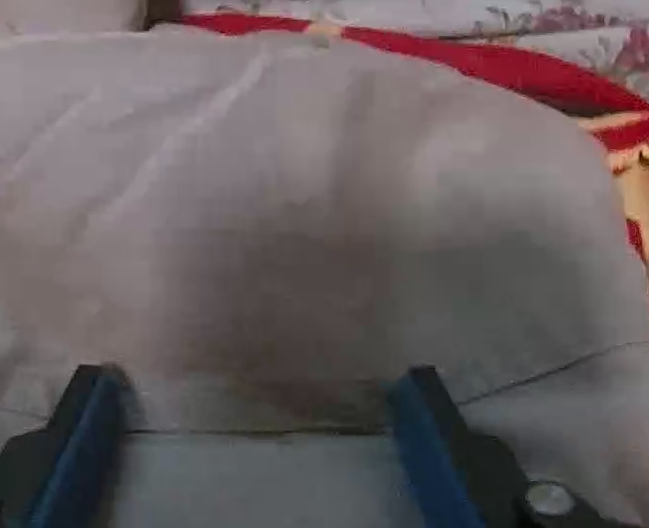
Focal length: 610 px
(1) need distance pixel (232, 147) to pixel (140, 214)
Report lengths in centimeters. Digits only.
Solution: 2.7
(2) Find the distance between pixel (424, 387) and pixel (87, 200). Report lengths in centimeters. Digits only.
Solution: 8.0
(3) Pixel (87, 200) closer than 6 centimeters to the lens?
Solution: no
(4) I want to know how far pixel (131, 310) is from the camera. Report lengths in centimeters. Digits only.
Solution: 11.9
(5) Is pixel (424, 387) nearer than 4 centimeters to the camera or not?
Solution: no
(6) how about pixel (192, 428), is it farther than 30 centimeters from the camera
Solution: no
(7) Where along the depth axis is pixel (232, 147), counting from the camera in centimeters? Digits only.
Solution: 13.6
